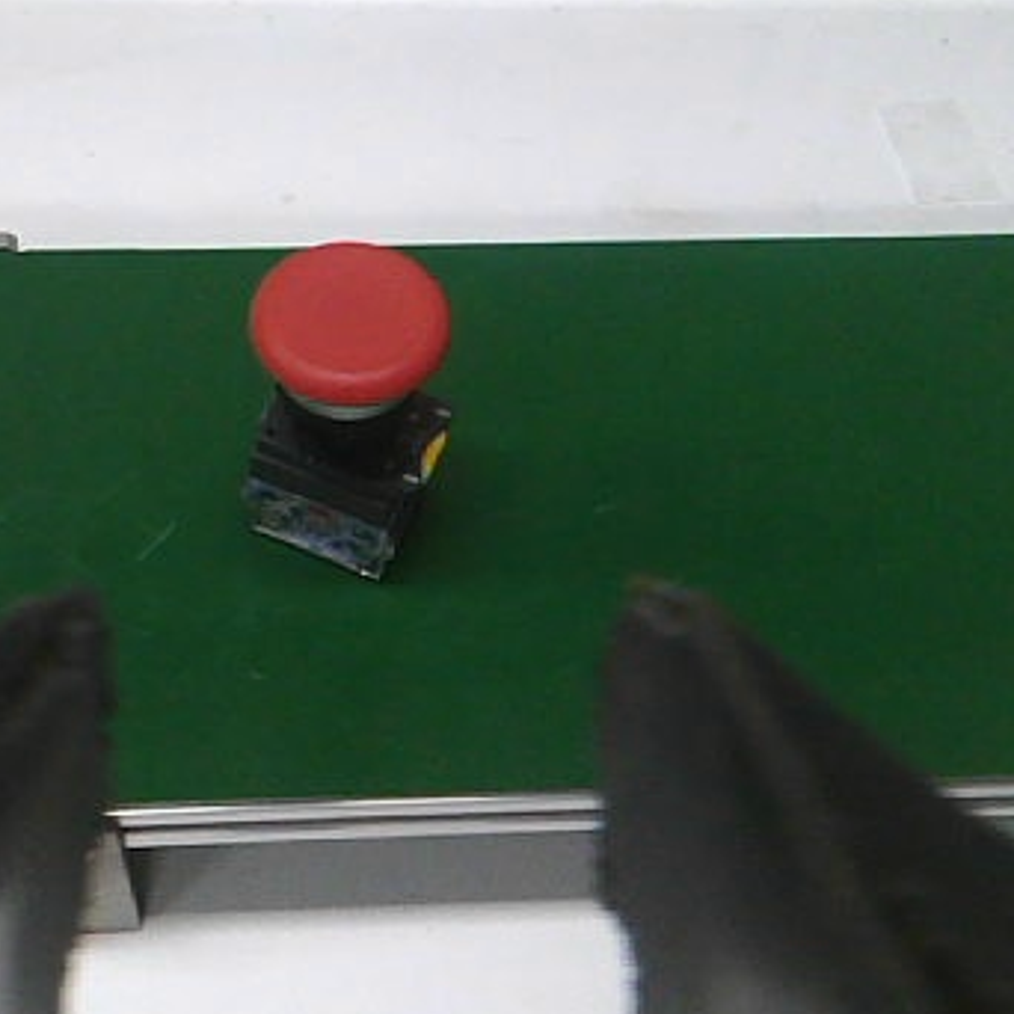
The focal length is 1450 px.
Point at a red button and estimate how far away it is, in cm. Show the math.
Pixel: (345, 315)
Edges: (253, 324), (449, 324)
Apparent size = 449 - 253 = 196 px
Physical size ≈ 3.7 cm
Distance from the camera = focal length × physical size / apparent size = 1450 × 3.7 / 196 = 27.4 cm
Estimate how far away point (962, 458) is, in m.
0.35
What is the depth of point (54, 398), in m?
0.35
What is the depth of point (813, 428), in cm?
35.2
